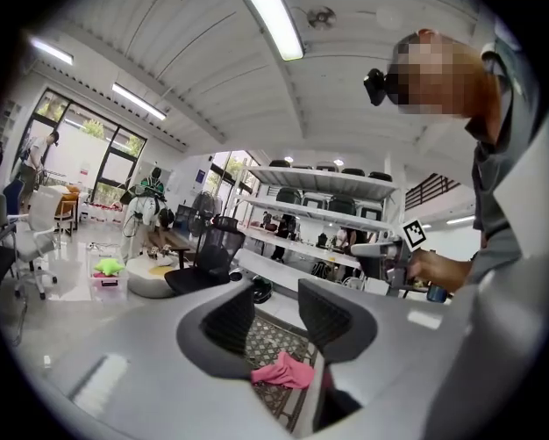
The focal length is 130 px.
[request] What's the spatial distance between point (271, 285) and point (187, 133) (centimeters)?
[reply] Approximately 394.5 centimeters.
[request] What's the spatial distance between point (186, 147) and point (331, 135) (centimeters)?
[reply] Approximately 416.4 centimeters.
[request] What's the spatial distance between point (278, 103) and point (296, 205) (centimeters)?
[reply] Approximately 155.1 centimeters.
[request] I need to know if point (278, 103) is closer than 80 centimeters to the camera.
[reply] no
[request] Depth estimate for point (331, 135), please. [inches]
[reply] Looks like 71.7 inches.
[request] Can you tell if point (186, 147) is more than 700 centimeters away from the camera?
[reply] no
